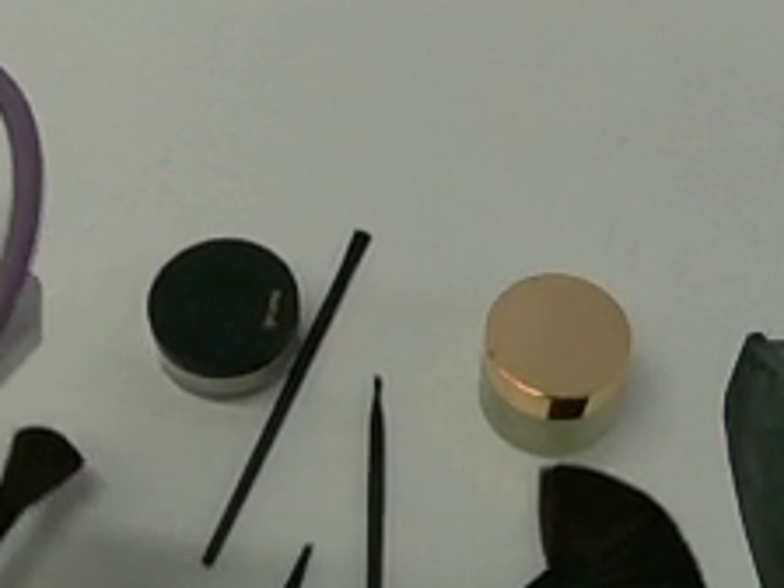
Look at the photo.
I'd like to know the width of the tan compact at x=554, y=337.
5.2cm
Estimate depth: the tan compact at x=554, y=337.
51.8cm
